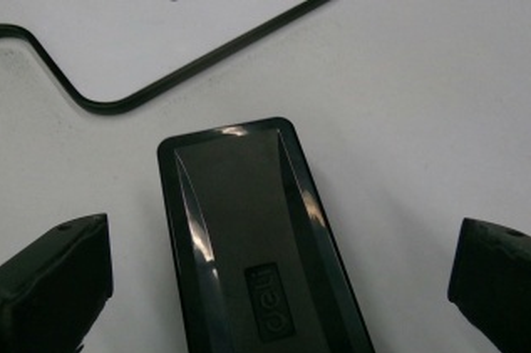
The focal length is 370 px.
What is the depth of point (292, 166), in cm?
12.2
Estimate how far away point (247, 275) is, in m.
0.11
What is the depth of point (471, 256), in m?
0.08
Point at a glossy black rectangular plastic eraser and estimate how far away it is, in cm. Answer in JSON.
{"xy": [280, 347], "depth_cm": 9.9}
